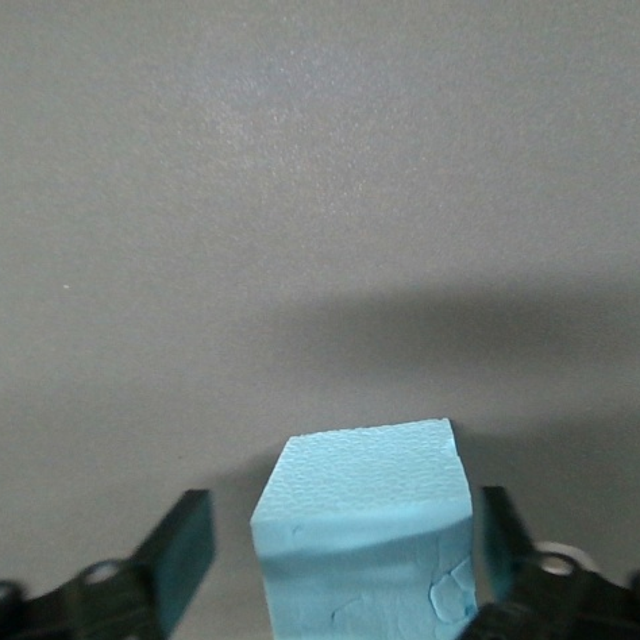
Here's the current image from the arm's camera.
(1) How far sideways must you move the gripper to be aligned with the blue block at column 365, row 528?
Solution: 0.6 cm right
